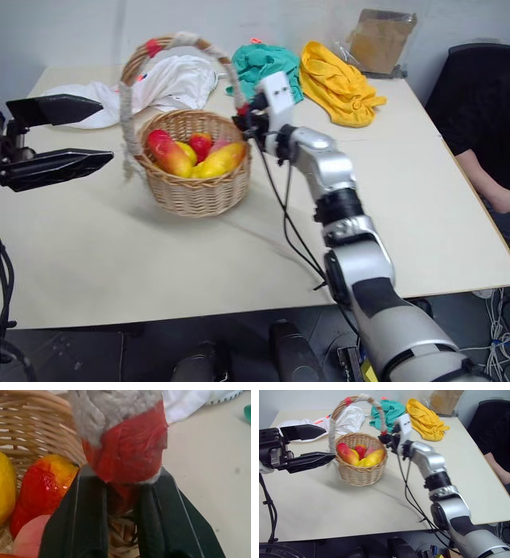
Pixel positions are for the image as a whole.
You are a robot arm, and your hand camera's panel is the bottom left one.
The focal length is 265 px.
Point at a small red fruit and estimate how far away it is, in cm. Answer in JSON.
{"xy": [39, 489], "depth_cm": 19.8}
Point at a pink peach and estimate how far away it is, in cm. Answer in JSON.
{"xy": [31, 538], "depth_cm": 15.1}
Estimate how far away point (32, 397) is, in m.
0.184
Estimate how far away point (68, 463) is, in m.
0.197
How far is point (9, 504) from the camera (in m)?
0.210
